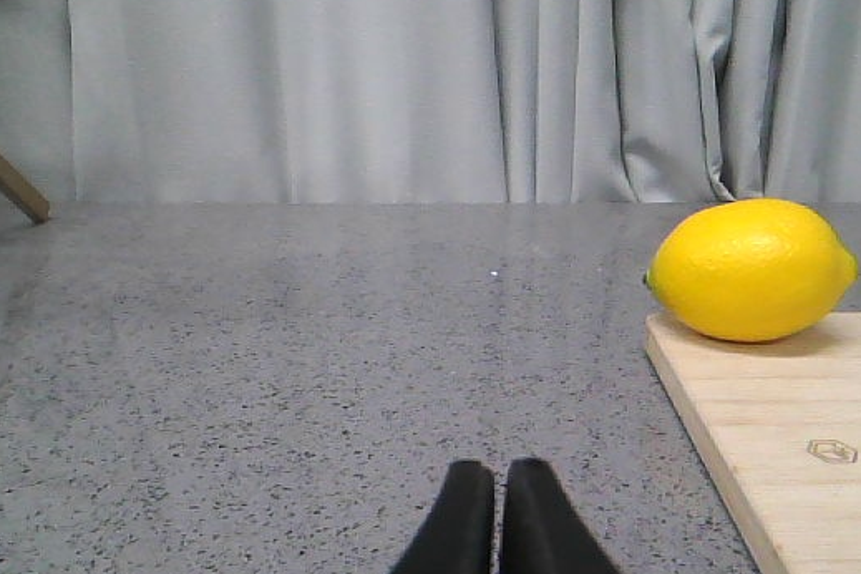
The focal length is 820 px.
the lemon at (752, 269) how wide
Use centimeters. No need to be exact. Looks like 8 cm.
